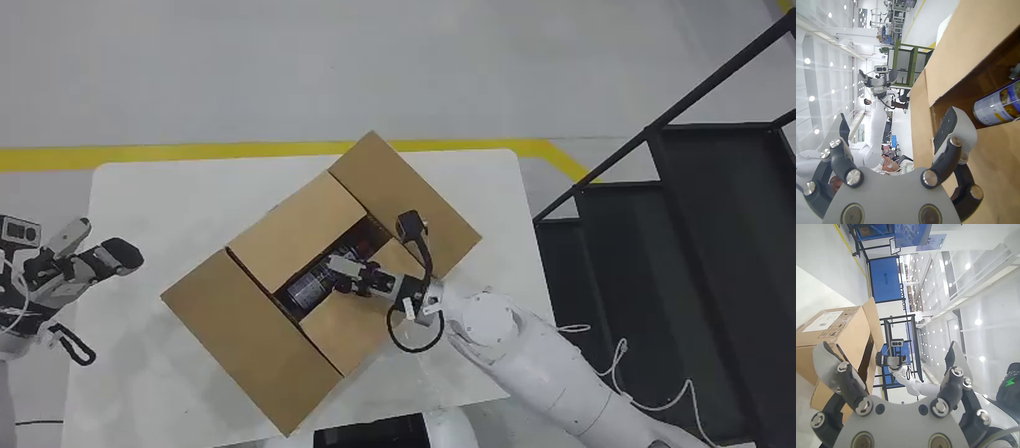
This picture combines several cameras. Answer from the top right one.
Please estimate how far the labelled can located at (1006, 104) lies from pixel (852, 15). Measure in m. Approx. 7.76 metres.
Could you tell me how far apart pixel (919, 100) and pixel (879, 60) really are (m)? Approx. 6.89 metres.
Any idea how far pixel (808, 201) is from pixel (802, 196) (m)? Approx. 0.35 metres.
